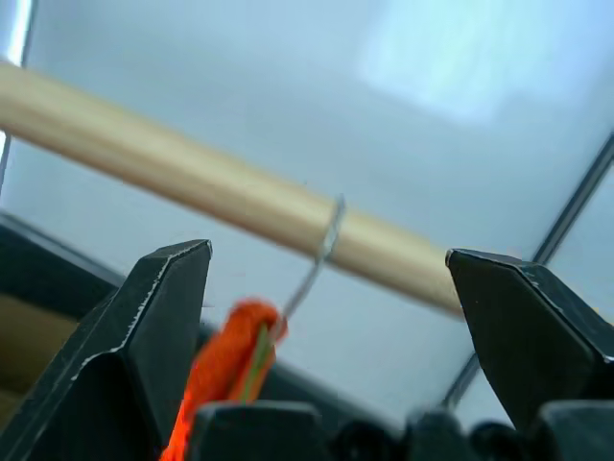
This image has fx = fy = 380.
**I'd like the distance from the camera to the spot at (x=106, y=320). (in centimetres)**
6.2 cm

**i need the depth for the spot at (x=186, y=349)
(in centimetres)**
8.1 cm

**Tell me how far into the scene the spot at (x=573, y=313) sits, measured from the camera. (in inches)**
2.6 in

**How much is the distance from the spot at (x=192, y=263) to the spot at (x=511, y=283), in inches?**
2.8 in

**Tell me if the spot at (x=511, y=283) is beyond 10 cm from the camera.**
No

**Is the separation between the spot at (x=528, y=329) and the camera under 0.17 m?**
Yes

